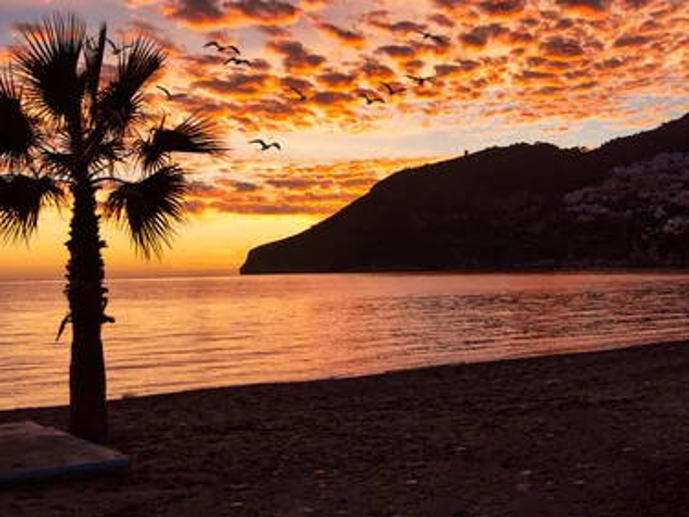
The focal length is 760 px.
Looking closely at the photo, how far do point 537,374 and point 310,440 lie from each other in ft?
28.6

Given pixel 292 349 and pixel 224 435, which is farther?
pixel 292 349

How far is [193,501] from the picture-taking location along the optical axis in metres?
8.29

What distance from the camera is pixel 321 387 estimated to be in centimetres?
1790

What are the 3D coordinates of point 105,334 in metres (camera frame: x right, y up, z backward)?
(-14.46, -4.61, -45.14)

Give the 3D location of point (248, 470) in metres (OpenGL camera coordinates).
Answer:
(-1.24, -2.70, -9.74)

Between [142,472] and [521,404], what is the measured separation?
301 inches

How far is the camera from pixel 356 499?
837cm

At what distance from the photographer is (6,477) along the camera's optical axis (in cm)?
829

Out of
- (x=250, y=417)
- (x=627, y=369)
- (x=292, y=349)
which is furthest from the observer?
(x=292, y=349)

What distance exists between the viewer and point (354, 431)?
12.3 meters

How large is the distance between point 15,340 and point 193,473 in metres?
35.6

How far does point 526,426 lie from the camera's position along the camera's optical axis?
40.5ft

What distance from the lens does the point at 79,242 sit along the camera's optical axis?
10.8 meters

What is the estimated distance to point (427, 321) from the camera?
162 feet

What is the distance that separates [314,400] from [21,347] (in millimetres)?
25540

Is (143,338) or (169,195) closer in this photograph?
(169,195)

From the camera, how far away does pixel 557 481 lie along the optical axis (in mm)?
8989

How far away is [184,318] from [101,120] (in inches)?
2025

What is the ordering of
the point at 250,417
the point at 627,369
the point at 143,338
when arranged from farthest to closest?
the point at 143,338
the point at 627,369
the point at 250,417

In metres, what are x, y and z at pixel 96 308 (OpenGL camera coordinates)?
(-3.59, -0.73, -10.77)

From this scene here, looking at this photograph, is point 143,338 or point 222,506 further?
point 143,338

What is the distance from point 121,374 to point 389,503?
60.0 feet
